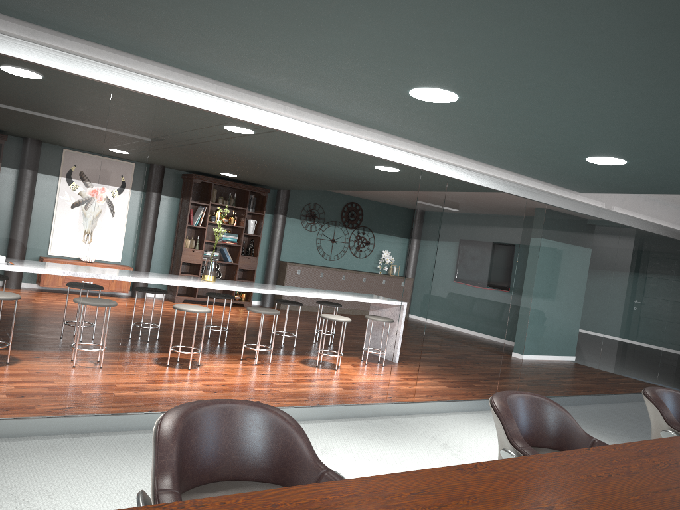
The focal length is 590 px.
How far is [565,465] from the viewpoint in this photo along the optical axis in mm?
1613

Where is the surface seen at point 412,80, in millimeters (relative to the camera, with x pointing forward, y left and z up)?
(2761, -341, 820)

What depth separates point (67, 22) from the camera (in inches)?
106

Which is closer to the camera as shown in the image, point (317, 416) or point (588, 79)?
point (588, 79)

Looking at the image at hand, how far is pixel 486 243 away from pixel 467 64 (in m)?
2.67

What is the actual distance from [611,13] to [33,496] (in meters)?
2.79

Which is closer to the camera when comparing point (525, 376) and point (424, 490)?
point (424, 490)

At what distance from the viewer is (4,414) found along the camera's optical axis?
2.98 meters

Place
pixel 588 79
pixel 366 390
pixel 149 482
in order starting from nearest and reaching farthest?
pixel 588 79 → pixel 149 482 → pixel 366 390

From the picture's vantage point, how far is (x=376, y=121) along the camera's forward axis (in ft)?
12.3

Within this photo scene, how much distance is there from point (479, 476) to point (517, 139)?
2.67 m

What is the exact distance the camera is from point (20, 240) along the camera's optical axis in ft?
9.67

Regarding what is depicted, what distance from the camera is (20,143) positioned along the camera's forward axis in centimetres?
291

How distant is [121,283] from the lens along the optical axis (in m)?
3.26

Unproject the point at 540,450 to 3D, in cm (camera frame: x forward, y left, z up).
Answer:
(224, -76, -75)

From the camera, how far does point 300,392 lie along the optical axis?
4.77 m

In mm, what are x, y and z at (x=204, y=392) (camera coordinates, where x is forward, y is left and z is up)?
(4335, 995, -1014)

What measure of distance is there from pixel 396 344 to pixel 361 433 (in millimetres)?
790

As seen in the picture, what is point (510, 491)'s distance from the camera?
1360 mm

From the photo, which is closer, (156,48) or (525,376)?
(156,48)

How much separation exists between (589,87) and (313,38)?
1181 millimetres

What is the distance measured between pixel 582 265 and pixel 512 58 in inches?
155

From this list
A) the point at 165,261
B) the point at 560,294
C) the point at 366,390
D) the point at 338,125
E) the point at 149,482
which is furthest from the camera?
the point at 165,261
